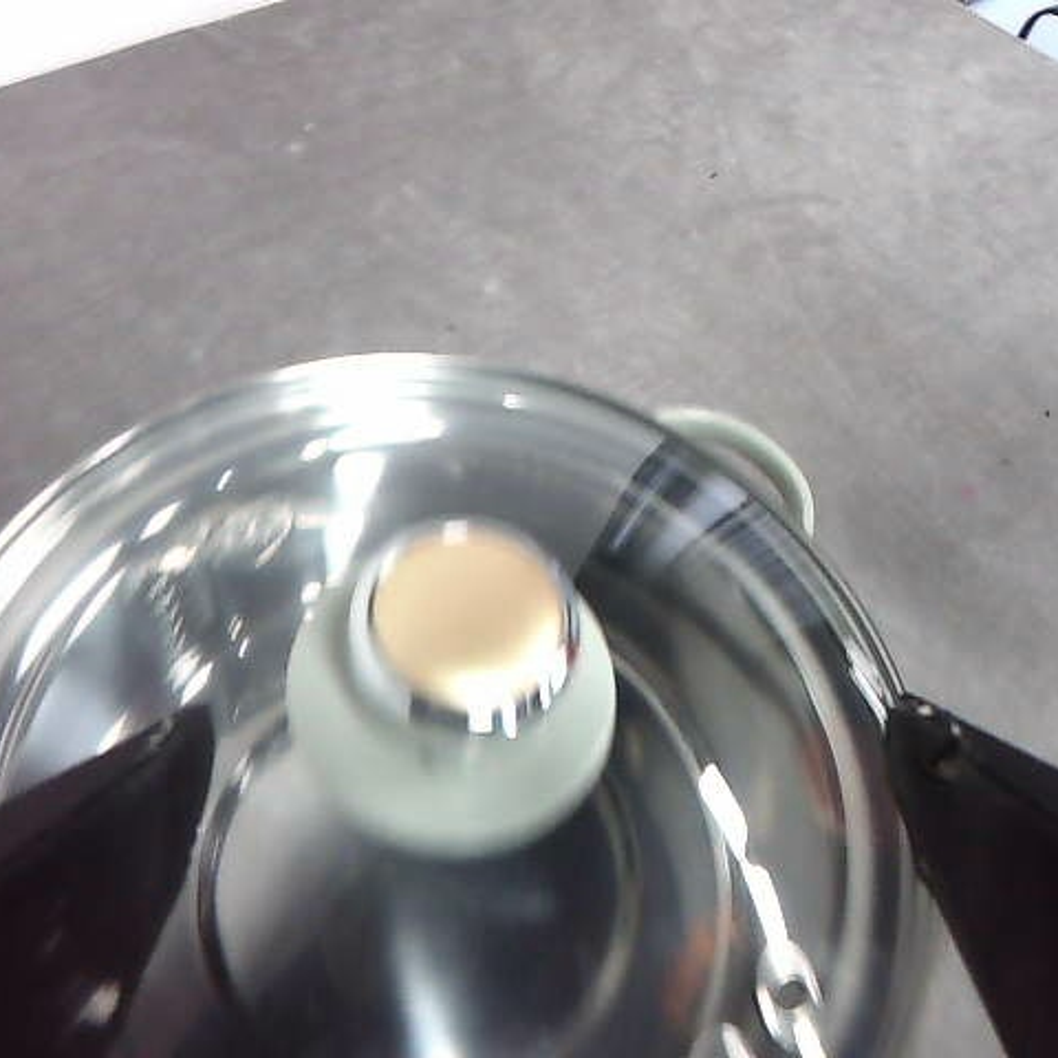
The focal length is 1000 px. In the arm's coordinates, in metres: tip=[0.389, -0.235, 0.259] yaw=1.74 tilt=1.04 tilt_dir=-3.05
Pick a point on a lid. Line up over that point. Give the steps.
Lid: pixel (386, 730)
Where the gripper would land: (478, 1012)
Error right in the picture ≈ -0.026 m
Error up in the picture ≈ 0.034 m
Picture right, in the arm's axes = (cos(yaw), sin(yaw)) = (cos(1.74), sin(1.74)) = (-0.168, 0.986)
Picture up, in the arm's axes = (-sin(yaw), cos(yaw)) = (-0.986, -0.168)
Move = error right × picture right + error up × picture up = -0.026 × (-0.168, 0.986) + 0.034 × (-0.986, -0.168) = (-0.029, -0.031) m
New position = tip + move = (0.389, -0.235) + (-0.029, -0.031) = (0.360, -0.266) m
Distance to move = √((-0.029)² + (-0.031)²) = 0.042 m
Already lined up (within 0.02 m)? 0.042 ≥ 0.02, so no
